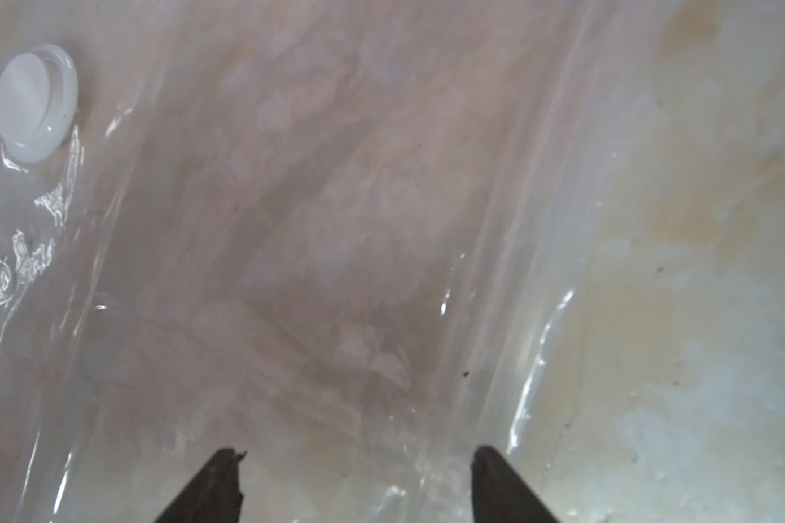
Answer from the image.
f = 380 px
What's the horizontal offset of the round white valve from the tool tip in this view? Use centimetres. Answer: 16.4 to the left
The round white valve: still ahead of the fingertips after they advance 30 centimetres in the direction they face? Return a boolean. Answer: false
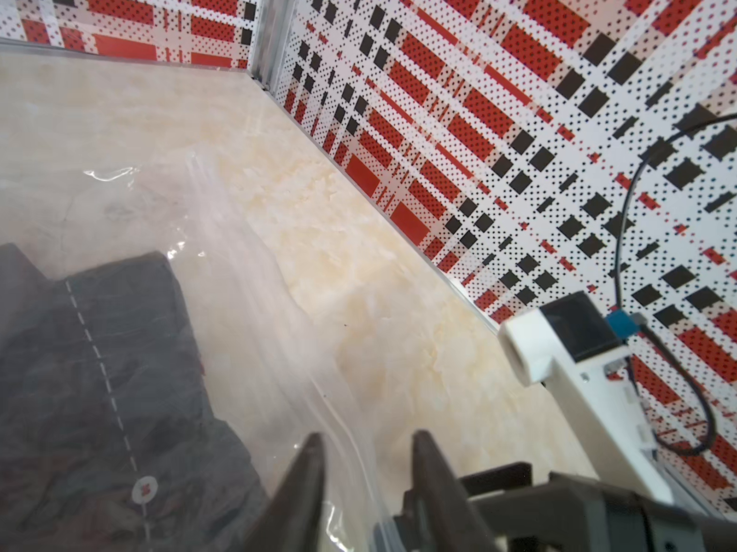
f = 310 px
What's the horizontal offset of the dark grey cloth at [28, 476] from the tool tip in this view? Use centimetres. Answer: 15.7 to the left
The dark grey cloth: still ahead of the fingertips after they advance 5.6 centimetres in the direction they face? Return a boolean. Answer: false
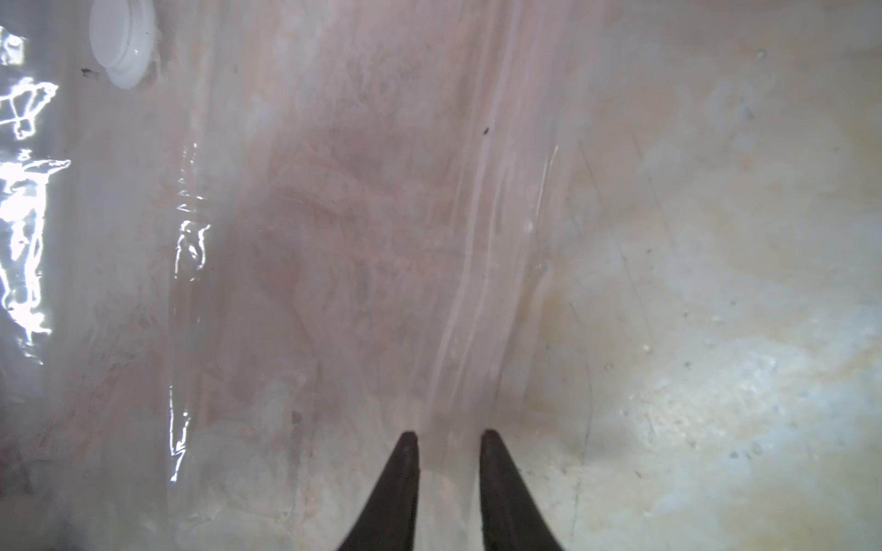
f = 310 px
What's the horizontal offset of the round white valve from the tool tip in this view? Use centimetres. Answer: 19.2 to the left
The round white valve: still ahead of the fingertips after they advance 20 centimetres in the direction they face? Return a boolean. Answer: false
